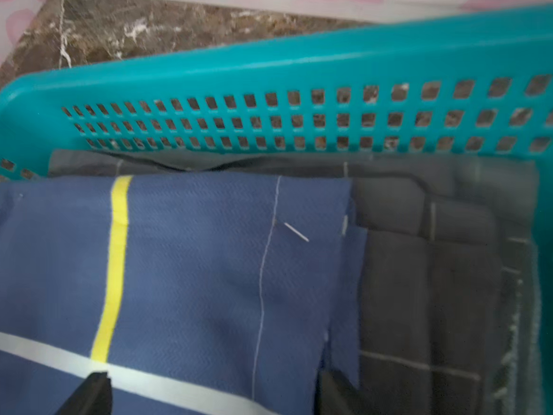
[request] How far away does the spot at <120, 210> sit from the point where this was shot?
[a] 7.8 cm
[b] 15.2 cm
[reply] [b] 15.2 cm
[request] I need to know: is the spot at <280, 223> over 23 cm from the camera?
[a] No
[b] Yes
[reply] [a] No
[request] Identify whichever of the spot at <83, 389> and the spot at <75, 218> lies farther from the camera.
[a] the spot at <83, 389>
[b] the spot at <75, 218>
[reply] [b] the spot at <75, 218>
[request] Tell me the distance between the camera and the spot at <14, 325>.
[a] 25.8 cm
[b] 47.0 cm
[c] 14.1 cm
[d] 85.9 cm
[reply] [c] 14.1 cm
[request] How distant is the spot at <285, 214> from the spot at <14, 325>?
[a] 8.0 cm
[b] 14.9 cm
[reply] [b] 14.9 cm
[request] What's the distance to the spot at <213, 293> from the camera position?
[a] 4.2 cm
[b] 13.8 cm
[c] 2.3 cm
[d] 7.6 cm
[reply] [b] 13.8 cm
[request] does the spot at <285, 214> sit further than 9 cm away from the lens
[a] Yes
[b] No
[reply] [a] Yes
